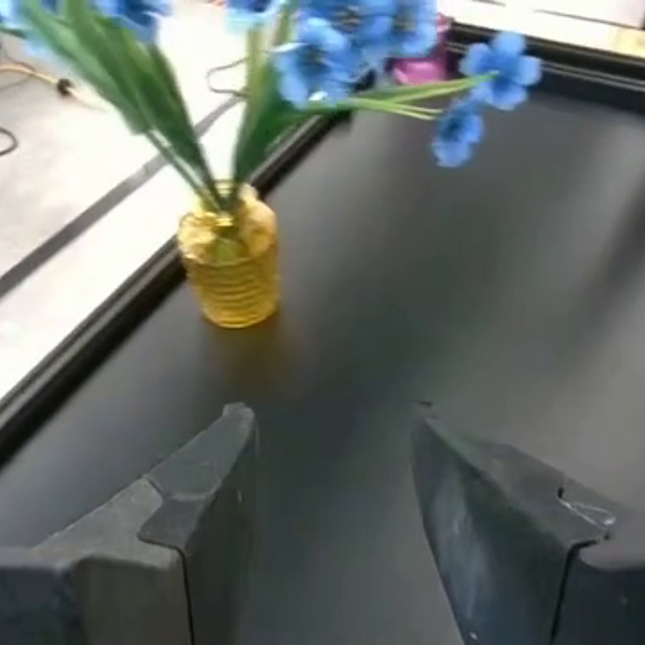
The z-distance from the camera to the yellow vase at (226, 240) is 39.7 cm.
To fit around the yellow vase at (226, 240), the fingers should spread 6.6 cm.
